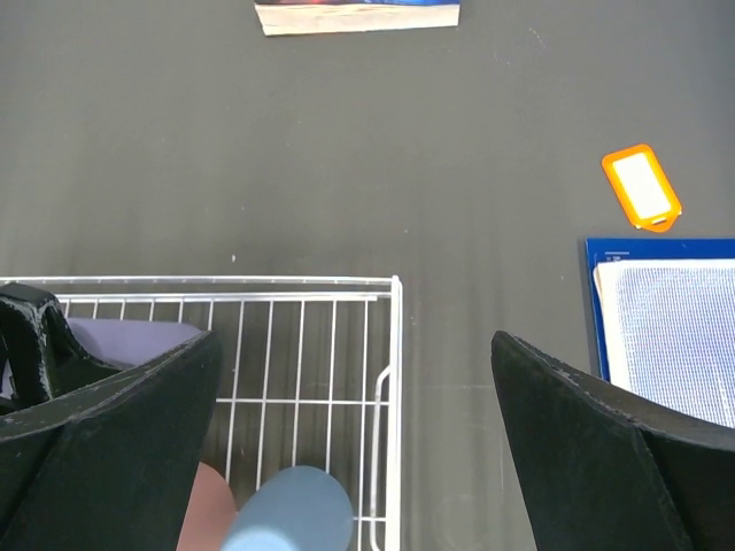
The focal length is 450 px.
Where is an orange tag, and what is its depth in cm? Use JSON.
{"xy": [641, 186], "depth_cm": 42.1}
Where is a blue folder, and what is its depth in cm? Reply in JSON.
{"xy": [655, 249], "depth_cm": 40.1}
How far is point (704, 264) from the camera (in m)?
0.39
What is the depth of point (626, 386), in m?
0.37
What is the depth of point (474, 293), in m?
0.41
